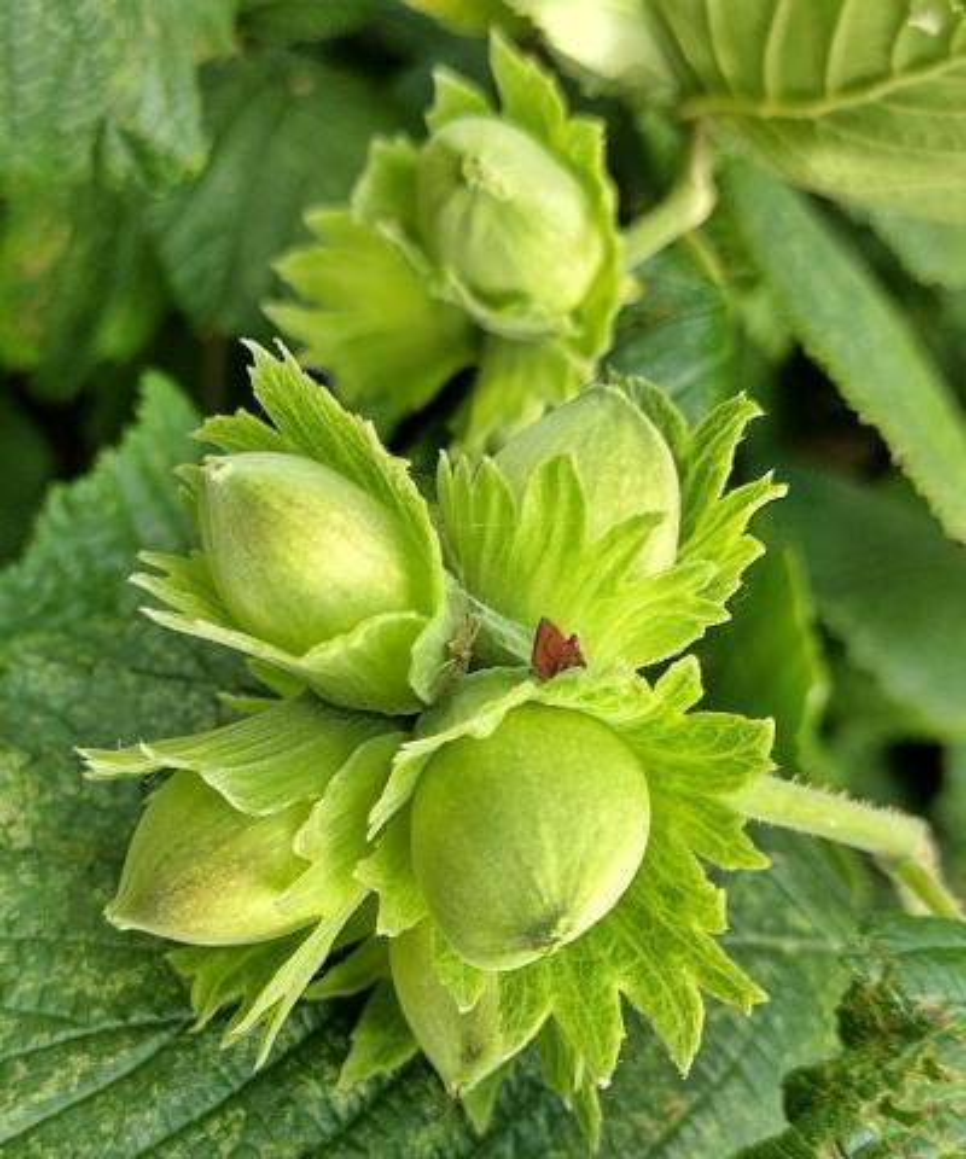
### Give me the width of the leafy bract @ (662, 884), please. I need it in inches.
roughly 1.0 inches

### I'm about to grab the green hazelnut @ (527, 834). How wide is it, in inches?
roughly 0.7 inches

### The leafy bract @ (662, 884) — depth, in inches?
roughly 7.5 inches

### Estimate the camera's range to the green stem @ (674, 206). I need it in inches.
roughly 10.1 inches

